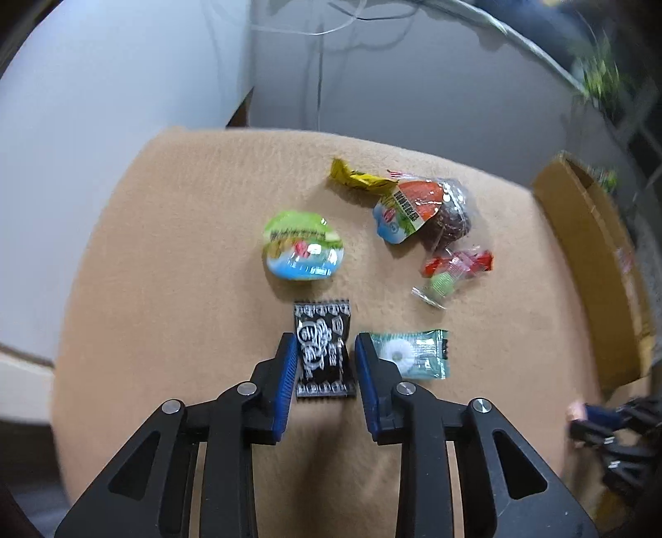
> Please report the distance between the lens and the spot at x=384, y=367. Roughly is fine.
4 in
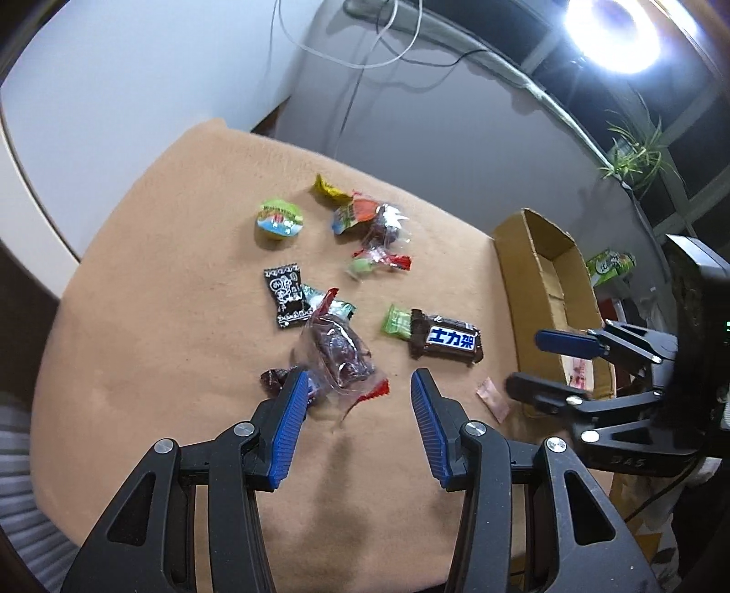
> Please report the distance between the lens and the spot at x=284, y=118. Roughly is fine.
24 in
